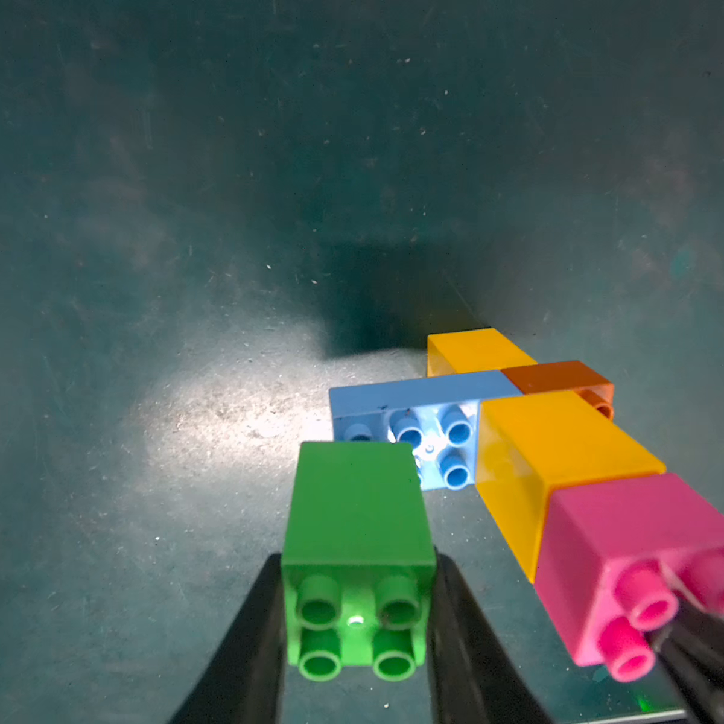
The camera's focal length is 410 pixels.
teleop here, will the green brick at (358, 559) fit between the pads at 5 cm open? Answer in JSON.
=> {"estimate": true}
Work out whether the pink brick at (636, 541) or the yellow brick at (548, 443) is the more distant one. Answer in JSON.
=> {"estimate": "yellow brick"}
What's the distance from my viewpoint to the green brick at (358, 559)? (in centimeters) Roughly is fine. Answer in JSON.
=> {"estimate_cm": 8}
